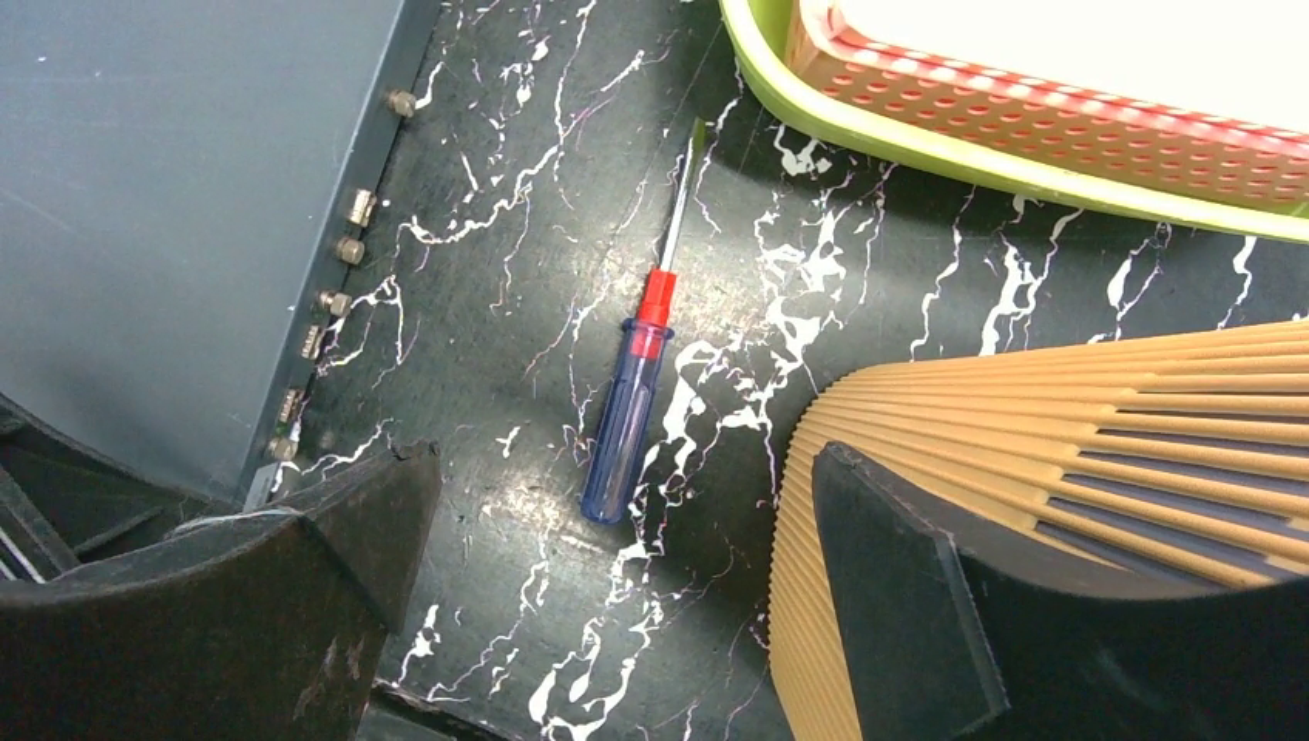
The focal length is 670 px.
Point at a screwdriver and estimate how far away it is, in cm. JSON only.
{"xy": [615, 463], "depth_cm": 30.8}
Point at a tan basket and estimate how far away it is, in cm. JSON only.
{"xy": [1119, 446], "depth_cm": 12.7}
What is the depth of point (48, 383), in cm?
25.9
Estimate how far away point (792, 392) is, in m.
0.333
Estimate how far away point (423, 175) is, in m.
0.311
